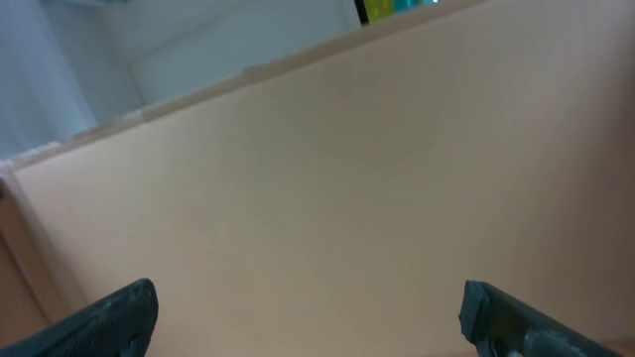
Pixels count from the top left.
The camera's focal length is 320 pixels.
Operator: does the camera sit more than 55 centimetres from the surface at x=346, y=156
Reply YES or NO.
Robot: YES.
Operator: Please estimate how far the surface at x=346, y=156 lies from the surface at x=187, y=243. I need it in centimetres.
Robot: 48.4 centimetres.
Operator: Could you estimate how far the surface at x=318, y=57 is from the camera (centimetres)?
Robot: 66.3 centimetres.
Operator: Estimate how far from the lens the surface at x=130, y=51 is. I need it in centimetres.
Robot: 233.2 centimetres.
Operator: For this image, determine the depth of the surface at x=77, y=52. I need it in centimetres.
Robot: 207.6 centimetres.
